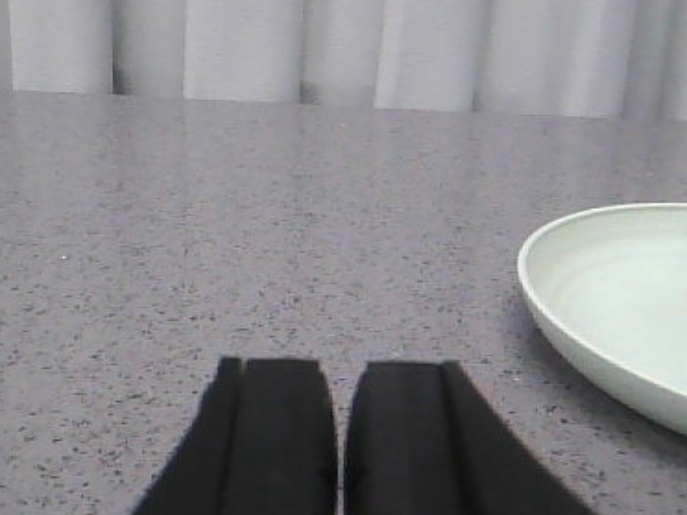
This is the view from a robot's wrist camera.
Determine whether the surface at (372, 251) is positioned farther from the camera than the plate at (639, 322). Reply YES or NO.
YES
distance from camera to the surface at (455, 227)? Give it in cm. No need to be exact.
47cm
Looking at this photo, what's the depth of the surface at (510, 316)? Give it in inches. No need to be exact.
15in
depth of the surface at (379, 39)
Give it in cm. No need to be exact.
70cm
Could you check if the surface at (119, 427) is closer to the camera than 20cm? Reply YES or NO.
NO
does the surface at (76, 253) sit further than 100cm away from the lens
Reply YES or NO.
NO
